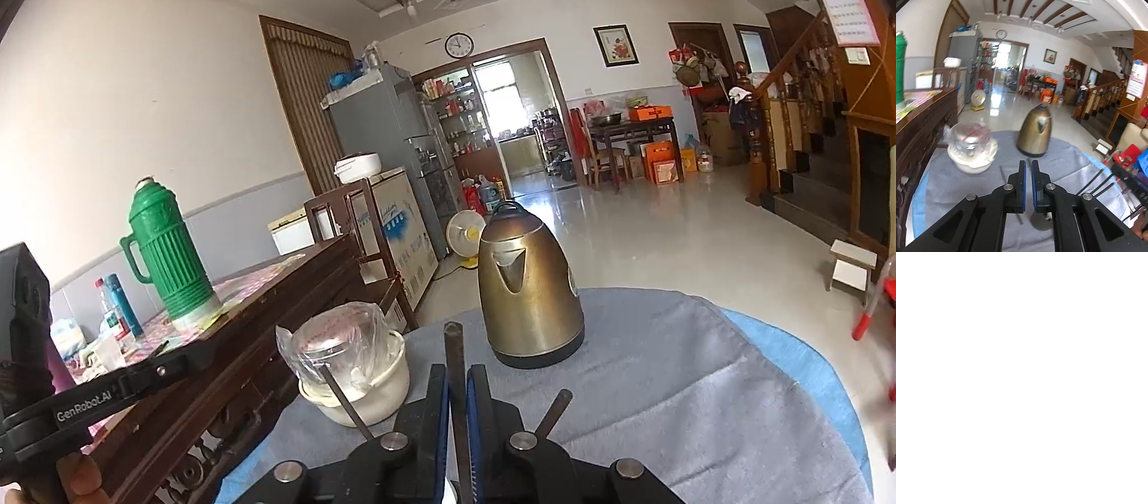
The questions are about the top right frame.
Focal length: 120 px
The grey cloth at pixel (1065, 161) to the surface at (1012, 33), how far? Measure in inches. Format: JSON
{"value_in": 178.0}
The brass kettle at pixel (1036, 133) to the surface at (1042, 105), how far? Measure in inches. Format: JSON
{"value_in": 5.0}
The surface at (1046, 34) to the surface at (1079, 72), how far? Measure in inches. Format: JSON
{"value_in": 86.5}
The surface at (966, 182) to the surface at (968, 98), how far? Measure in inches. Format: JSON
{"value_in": 102.1}
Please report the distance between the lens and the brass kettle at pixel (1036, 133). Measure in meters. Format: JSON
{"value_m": 0.488}
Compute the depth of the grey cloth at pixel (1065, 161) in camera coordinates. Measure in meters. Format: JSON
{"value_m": 0.545}
